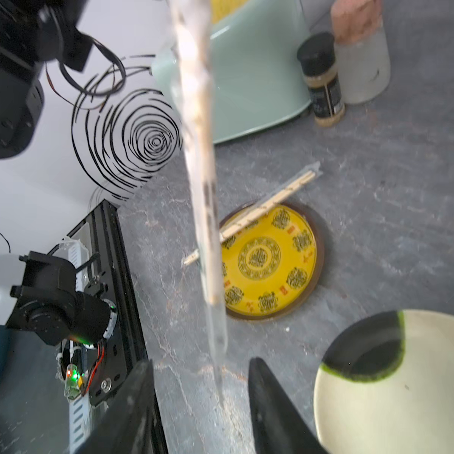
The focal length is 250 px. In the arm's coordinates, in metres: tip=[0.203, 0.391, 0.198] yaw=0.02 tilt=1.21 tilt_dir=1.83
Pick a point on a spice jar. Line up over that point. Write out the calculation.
Spice jar: pixel (321, 90)
Going straight down, the gripper lands at: (312, 413)
Offset right in the image ≈ 0.105 m
Offset up in the image ≈ 0.307 m
Image right, in the arm's axes = (cos(yaw), sin(yaw)) = (cos(0.02), sin(0.02)) = (1.000, 0.020)
Image up, in the arm's axes = (-sin(yaw), cos(yaw)) = (-0.020, 1.000)
Move = offset right × image right + offset up × image up = 0.105 × (1.000, 0.020) + 0.307 × (-0.020, 1.000) = (0.099, 0.309) m
Goal = tip + move = (0.203, 0.391) + (0.099, 0.309) = (0.302, 0.700) m
Distance to move = √(0.099² + 0.309²) = 0.324 m
Already lined up (within 0.02 m)? 0.324 ≥ 0.02, so no
